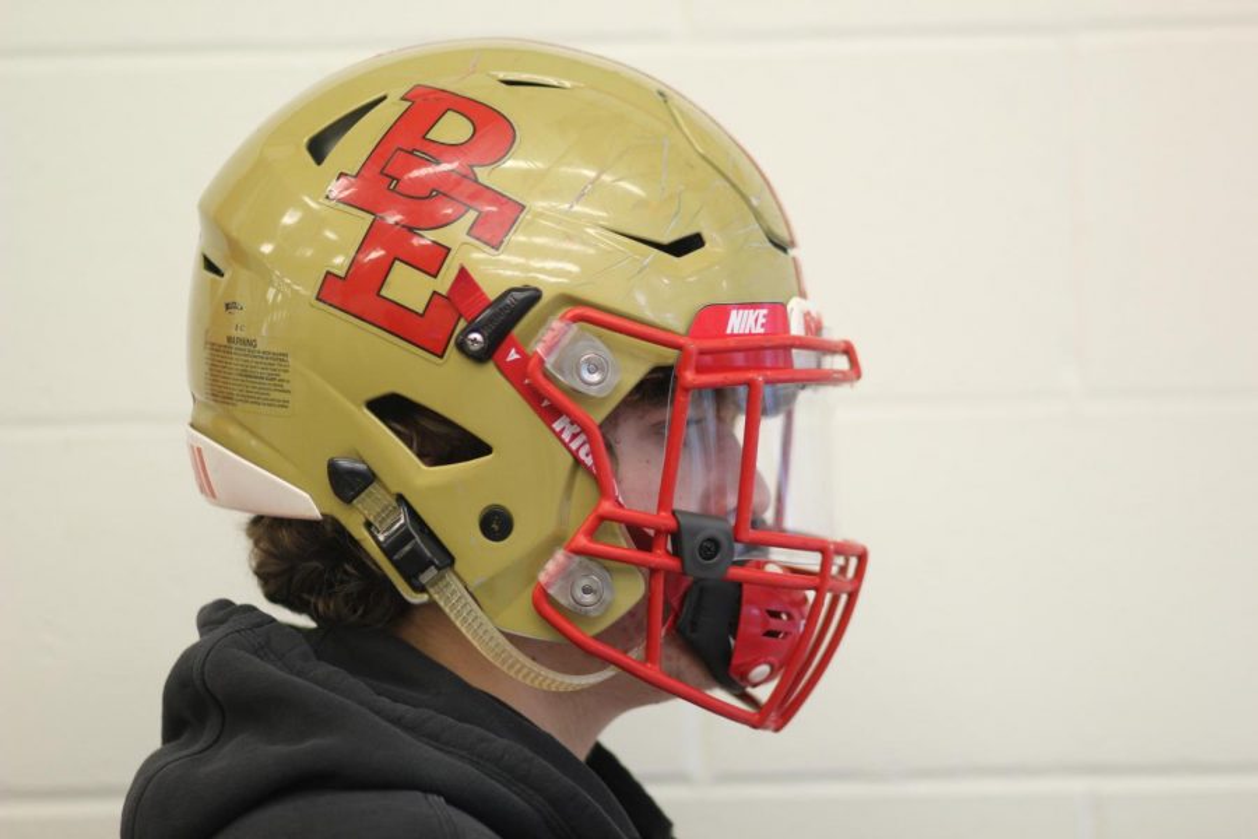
i wonder if the chin strap located at <442, 575> is wider than 0.36 inches
Yes or no? Yes
Would the chin strap buckle make it through a 2 inches-wide passage? Yes or no? Yes
For a two-finger grasp, how wide is the red be logo? 3.4 inches
Let me know whether the football helmet exceeds 8 inches in width. Yes or no? Yes
longest dimension the chin strap buckle 2.9 inches
